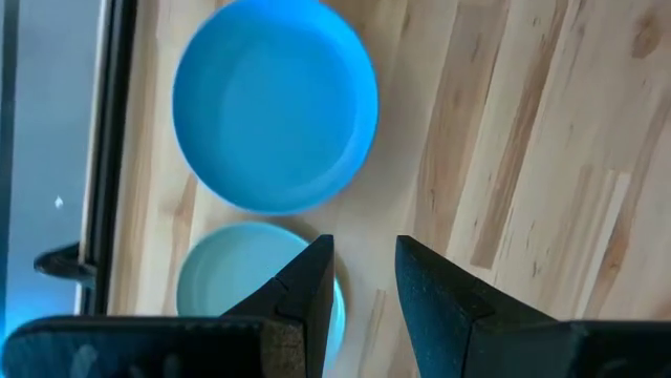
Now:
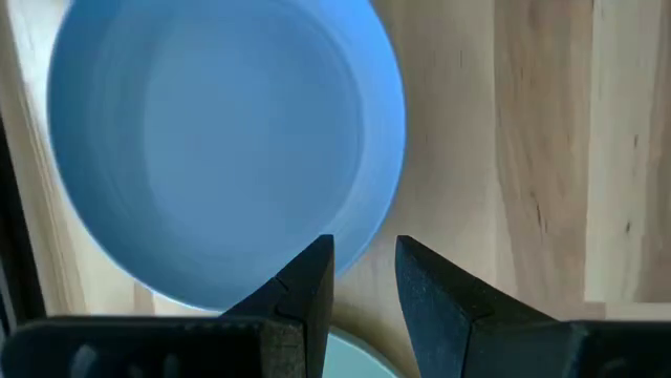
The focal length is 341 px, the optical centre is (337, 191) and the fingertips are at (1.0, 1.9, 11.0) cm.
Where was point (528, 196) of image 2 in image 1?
[430, 193]
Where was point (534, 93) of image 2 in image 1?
[447, 139]
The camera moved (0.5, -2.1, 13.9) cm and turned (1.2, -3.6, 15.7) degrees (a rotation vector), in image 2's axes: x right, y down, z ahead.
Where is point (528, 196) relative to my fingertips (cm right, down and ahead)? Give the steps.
In image 1: (430, 193)
Lens distortion: small
With the camera's turn undone = (430, 193) rotated by (-1.2, 3.6, -15.7) degrees = (451, 171)
Parallax in x = 451 - 528 = -77 px
Pixels from centre = 451 - 337 = 114 px
Depth = (focal length * move right - pixels from centre * move ahead) / parallax = (341 * 0.5 - 114 * 13.9) / (-77) = (170.5 - 1584.6) / (-77) = -1414.1 / (-77) = 18.4 cm
Right of the camera ≈ 10.5 cm
Down from the camera ≈ 0.3 cm
From the fingertips = (right, down, depth) - fingertips = (10.5, 0.3, 18.4) - (1.0, 1.9, 11.0) = (9.5, -1.6, 7.4) cm
Between the fingers? no
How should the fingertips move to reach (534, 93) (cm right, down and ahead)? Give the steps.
In image 1: (447, 139)
Lens distortion: small
With the camera's turn undone = (447, 139) rotated by (-1.2, 3.6, -15.7) degrees = (453, 114)
Parallax in x = 453 - 534 = -81 px
Pixels from centre = 453 - 337 = 116 px
Depth = (focal length * move right - pixels from centre * move ahead) / parallax = (341 * 0.5 - 116 * 13.9) / (-81) = (170.5 - 1612.4) / (-81) = -1441.9 / (-81) = 17.8 cm
Right of the camera = (x - centre x) * depth / focal length = (534 - 337) * 17.8 / 341 = 10.3 cm
Down from the camera = (y - centre y) * depth / focal length = (93 - 191) * 17.8 / 341 = -5.1 cm
From the fingertips = (right, down, depth) - fingertips = (10.3, -5.1, 17.8) - (1.0, 1.9, 11.0) = (9.3, -7.0, 6.8) cm
Between the fingers? no
